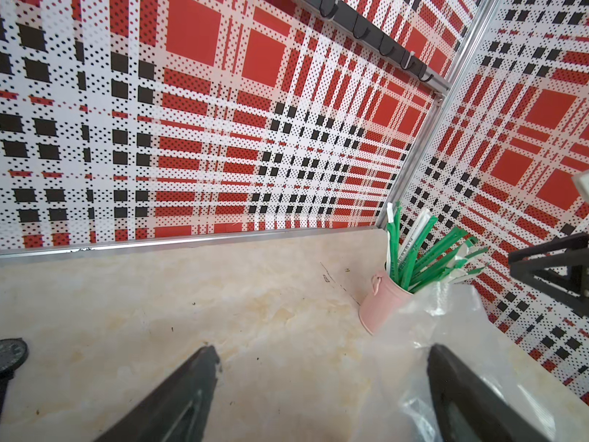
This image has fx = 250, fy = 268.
Compare the depth of the surface at column 164, row 141 and the surface at column 386, row 178; which is closer to the camera?
=> The surface at column 164, row 141
What's the as-the-crow-flies distance from the surface at column 34, row 94 to the surface at column 137, row 75? Roughly is fine.
=> 5 inches
Compare the depth of the surface at column 320, row 210 and the surface at column 137, row 75. Which is farther?
=> The surface at column 320, row 210
Are the camera and the surface at column 144, row 71 more than 6 inches apart? Yes or no?
=> Yes
Range to the surface at column 61, row 311? Roughly is fine.
=> 14 inches
Range to the surface at column 34, row 94? Roughly is fine.
=> 14 inches
